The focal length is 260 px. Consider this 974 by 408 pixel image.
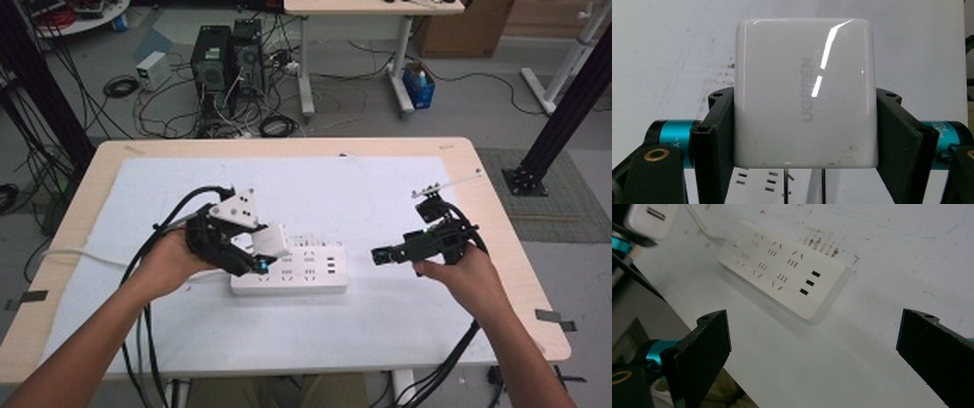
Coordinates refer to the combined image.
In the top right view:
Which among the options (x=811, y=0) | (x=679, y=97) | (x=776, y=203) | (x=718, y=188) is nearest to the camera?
(x=718, y=188)

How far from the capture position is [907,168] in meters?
0.077

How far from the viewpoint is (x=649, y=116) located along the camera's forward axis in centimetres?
28.1

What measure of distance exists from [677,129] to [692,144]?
0.044ft

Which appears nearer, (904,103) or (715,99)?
(715,99)

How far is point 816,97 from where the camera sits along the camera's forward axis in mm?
91

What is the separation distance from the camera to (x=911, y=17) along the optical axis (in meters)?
0.313

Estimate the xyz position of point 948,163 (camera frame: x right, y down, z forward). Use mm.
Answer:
(47, 19, 82)

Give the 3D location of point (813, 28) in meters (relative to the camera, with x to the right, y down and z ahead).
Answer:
(0.007, -0.026, 0.093)

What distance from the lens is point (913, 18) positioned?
312 mm

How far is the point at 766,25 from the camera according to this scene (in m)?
0.094

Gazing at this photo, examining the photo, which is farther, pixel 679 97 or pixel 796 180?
pixel 679 97

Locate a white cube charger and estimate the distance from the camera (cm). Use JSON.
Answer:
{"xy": [803, 96], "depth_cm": 9.1}

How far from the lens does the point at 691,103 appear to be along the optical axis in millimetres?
283

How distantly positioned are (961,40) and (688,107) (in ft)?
0.998

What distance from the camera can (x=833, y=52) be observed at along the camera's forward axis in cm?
9.3

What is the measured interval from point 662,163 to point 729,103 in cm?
3.1

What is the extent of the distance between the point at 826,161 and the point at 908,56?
239 mm
